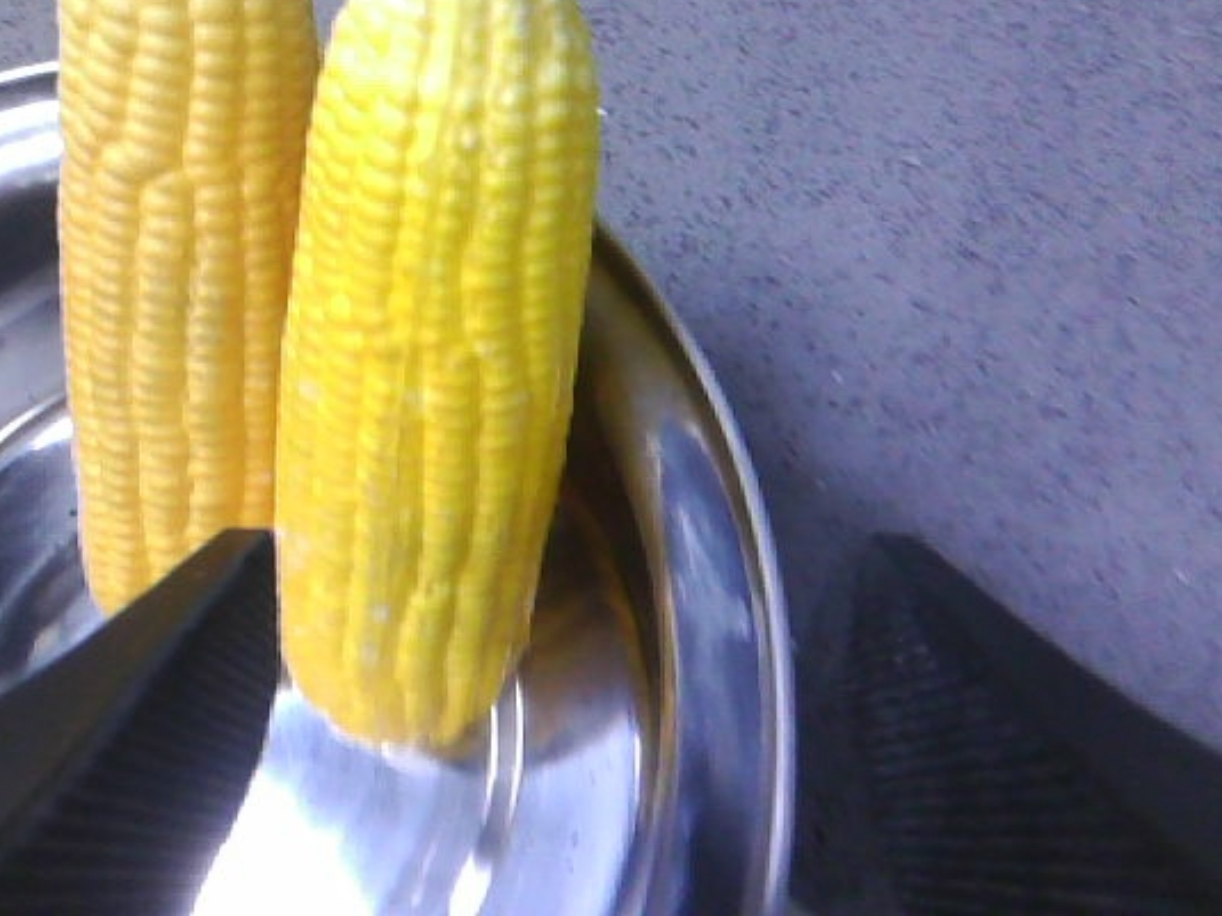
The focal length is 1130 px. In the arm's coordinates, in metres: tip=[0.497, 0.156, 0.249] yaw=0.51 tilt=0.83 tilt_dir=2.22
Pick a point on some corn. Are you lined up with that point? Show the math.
Corn: pixel (439, 286)
Going straight down, the gripper lands at: (642, 746)
Gap right in the picture ≈ -0.022 m
Gap up in the picture ≈ 0.053 m
Picture right, in the arm's axes = (cos(yaw), sin(yaw)) = (cos(0.51), sin(0.51)) = (0.873, 0.488)
Picture up, in the arm's axes = (-sin(yaw), cos(yaw)) = (-0.488, 0.873)
Move = gap right · picture right + gap up · picture up = -0.022 · (0.873, 0.488) + 0.053 · (-0.488, 0.873) = (-0.045, 0.036) m
Goal = tip + move = (0.497, 0.156) + (-0.045, 0.036) = (0.452, 0.192) m
Distance to move = √((-0.045)² + 0.036²) = 0.058 m
Lined up (within 0.02 m)? 0.058 ≥ 0.02, so no
